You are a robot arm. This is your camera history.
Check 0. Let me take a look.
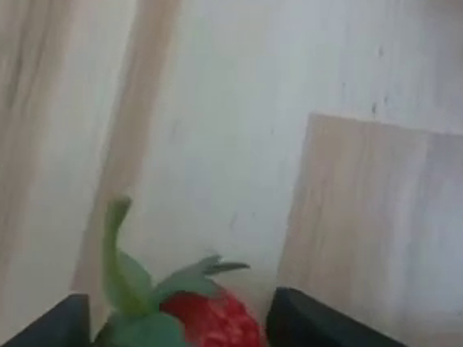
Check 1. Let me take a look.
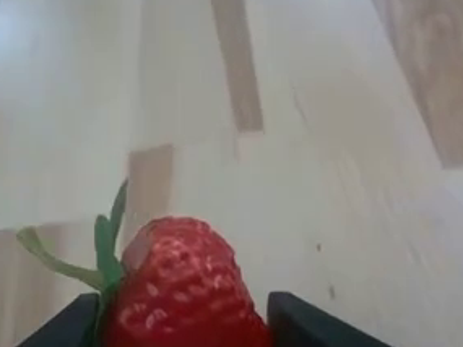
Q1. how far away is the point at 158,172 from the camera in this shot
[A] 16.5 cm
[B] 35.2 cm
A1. A

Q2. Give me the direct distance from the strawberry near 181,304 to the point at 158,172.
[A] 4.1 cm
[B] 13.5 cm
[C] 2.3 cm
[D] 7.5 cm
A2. D

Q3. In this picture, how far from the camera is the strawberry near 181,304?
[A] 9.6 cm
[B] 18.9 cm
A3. A

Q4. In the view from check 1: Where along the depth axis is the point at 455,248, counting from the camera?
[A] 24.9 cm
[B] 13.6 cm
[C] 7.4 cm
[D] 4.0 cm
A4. B

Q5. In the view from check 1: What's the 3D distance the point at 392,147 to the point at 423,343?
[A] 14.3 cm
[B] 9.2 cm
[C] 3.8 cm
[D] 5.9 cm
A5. D

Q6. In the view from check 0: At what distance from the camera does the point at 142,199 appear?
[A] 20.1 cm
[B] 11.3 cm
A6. B

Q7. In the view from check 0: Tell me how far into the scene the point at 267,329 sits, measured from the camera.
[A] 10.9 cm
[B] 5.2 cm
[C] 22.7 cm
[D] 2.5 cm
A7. A

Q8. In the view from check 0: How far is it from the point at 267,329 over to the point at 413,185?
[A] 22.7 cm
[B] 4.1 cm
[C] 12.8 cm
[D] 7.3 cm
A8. B

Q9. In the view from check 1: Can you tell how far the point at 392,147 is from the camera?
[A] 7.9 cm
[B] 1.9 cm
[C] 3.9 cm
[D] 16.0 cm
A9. D

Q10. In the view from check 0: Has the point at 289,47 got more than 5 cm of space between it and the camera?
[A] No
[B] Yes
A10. B

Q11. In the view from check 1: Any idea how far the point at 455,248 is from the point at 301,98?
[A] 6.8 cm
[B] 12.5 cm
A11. A

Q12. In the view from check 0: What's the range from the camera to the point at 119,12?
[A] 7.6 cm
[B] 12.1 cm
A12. B

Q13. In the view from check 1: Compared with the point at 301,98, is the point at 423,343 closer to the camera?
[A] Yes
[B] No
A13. A

